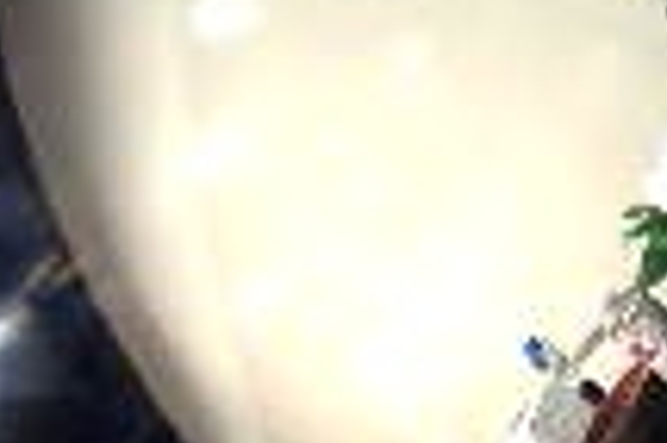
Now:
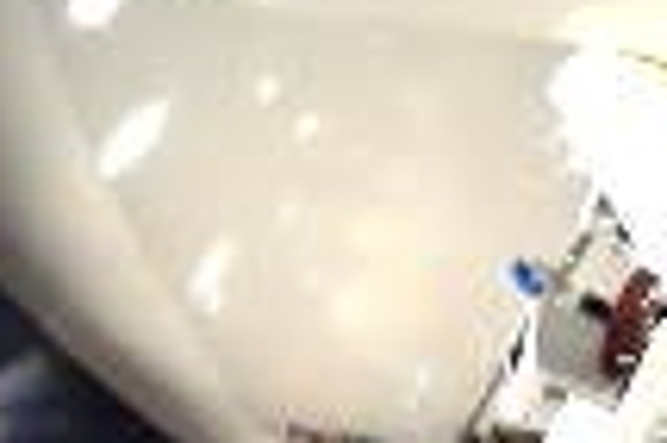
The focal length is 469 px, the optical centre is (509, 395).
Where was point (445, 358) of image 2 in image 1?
[454, 420]
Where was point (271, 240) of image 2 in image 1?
[325, 273]
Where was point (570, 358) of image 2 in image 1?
[559, 434]
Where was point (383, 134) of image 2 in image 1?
[444, 204]
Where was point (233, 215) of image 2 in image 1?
[298, 242]
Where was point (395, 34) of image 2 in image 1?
[472, 122]
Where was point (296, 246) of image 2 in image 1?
[346, 284]
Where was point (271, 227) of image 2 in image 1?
[328, 261]
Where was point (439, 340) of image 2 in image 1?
[453, 401]
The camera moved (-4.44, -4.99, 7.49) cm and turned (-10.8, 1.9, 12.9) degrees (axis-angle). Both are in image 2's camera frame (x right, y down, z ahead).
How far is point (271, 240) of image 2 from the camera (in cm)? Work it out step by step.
Match in image 1: (325, 273)
Lens distortion: too large to triangulate
Estimated depth ≈ 119.5 cm
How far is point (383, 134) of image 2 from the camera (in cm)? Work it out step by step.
Match in image 1: (444, 204)
Lens distortion: too large to triangulate
Estimated depth ≈ 83.0 cm
